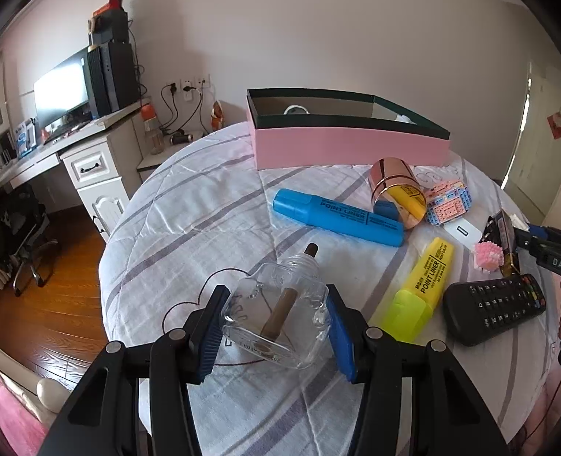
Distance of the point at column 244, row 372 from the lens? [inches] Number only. 4
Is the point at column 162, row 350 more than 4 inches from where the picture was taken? No
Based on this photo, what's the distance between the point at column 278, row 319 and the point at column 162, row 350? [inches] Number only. 2
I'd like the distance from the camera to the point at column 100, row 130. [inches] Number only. 24
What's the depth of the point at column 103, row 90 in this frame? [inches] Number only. 25
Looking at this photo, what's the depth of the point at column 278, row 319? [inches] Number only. 4
